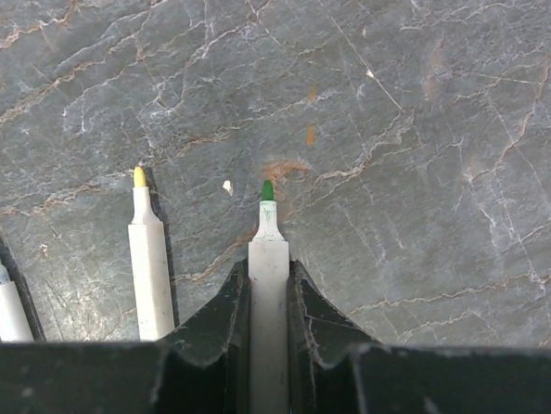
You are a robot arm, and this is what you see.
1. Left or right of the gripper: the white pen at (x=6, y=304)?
left
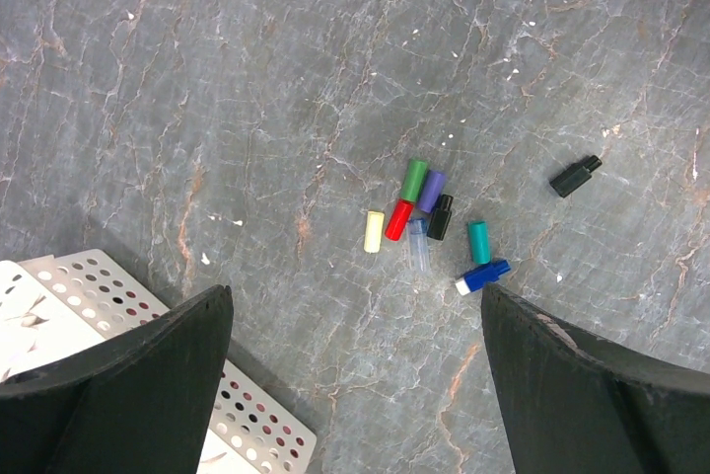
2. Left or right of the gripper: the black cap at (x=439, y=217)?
right
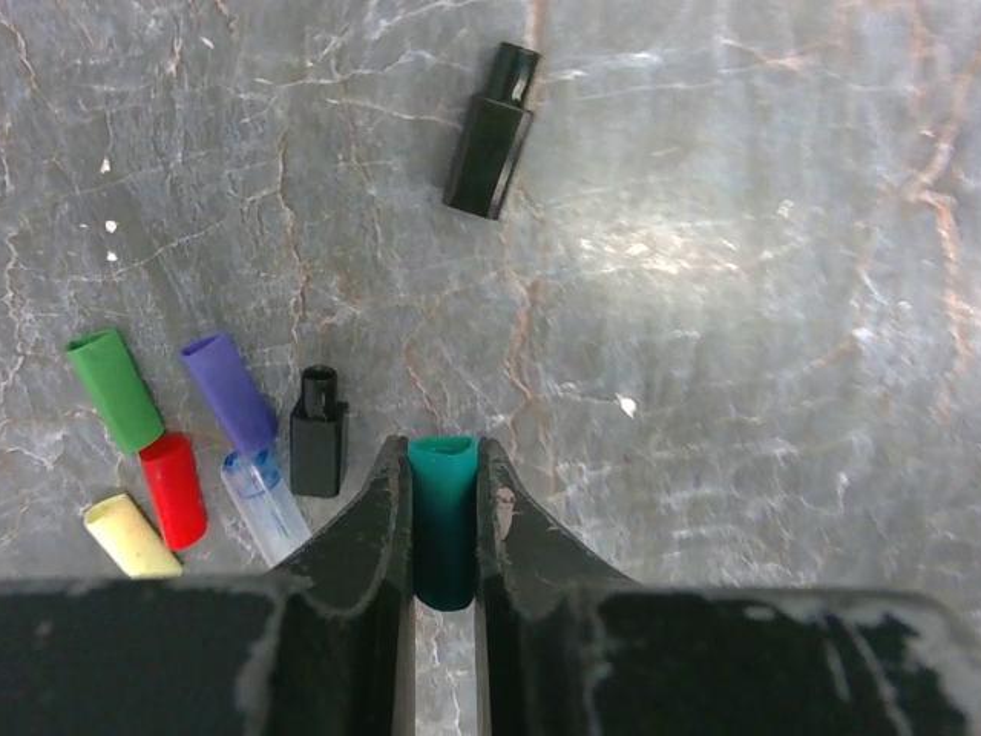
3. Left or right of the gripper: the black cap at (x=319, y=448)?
left
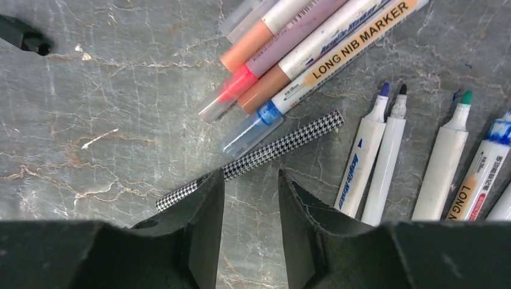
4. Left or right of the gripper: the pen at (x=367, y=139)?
right
